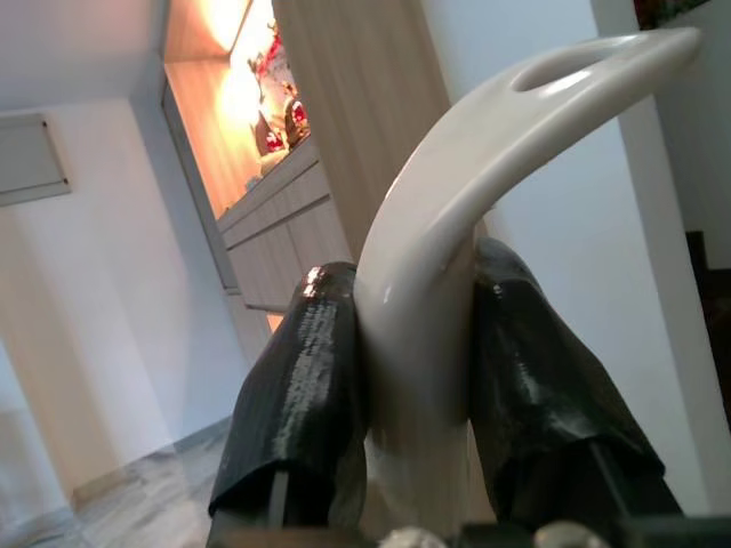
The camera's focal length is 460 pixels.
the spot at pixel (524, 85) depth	6.7 centimetres.
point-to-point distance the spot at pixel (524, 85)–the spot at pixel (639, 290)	108.7 centimetres.
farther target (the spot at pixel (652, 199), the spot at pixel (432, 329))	The spot at pixel (652, 199).
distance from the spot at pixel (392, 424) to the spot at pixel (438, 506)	2.4 centimetres.
